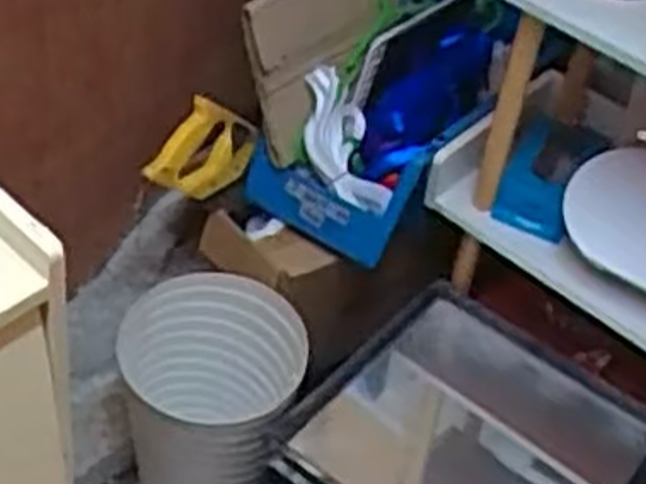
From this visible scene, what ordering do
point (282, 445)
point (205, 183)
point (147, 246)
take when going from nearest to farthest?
point (282, 445)
point (205, 183)
point (147, 246)

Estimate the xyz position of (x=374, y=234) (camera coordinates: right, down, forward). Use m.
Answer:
(0.062, -0.011, 1.402)

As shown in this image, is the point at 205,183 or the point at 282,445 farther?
the point at 205,183

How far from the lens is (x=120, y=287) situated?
1.598 meters

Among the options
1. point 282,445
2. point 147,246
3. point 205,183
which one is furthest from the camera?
point 147,246

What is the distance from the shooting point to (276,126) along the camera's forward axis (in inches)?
56.42

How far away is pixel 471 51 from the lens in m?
1.573

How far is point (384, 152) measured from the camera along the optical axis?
4.761 ft

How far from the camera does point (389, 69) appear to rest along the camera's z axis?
1.525 m

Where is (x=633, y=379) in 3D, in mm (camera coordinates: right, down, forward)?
(393, 172, 1475)

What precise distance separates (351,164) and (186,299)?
0.276 m

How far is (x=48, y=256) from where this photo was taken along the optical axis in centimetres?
68.6

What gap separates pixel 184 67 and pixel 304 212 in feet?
0.822

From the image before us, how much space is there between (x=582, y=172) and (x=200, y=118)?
0.462 metres

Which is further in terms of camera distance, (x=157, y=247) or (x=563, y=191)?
(x=157, y=247)

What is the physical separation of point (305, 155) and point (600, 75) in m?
0.387

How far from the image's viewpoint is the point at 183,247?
159.5cm

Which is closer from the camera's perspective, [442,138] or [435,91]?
[442,138]

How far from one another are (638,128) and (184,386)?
2.114ft

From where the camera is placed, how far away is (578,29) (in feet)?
3.890

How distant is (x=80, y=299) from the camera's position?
1612 millimetres

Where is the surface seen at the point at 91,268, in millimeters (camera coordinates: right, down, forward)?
(-328, 37, 1592)

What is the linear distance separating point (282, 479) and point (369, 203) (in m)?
0.355
